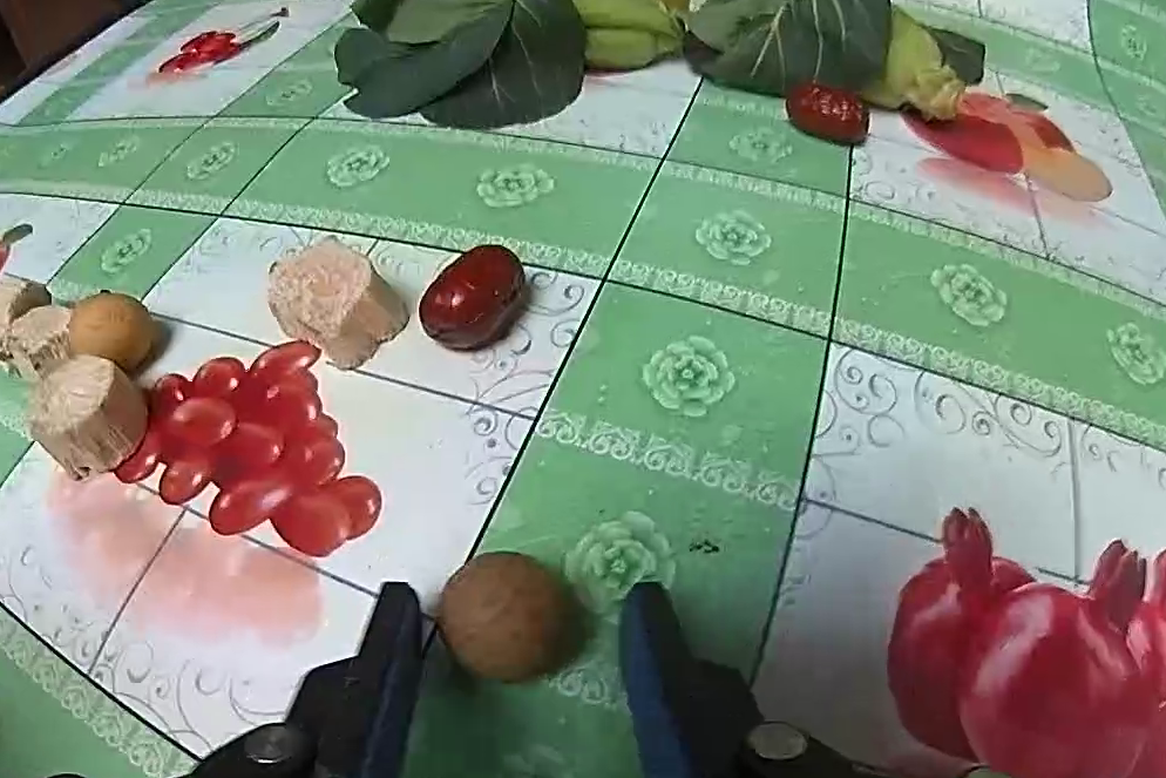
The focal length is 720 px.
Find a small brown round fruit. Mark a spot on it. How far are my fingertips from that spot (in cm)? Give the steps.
Where the fingertips would meet: pixel (513, 623), depth ≈ 12.9 cm
Small brown round fruit: pixel (510, 617), depth ≈ 11.5 cm
Ahead = object depth - fingertip depth = 11.5 - 12.9 = -1.4 cm
Right of the fingertips ≈ -0.1 cm
Down from the fingertips ≈ -0.5 cm
Total distance = √(ahead² + right² + down²) = √((-1.4)² + (-0.1)² + (-0.5)²) = 1.5 cm
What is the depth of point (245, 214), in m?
0.226
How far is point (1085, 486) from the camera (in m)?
0.129
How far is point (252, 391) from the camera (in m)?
0.176
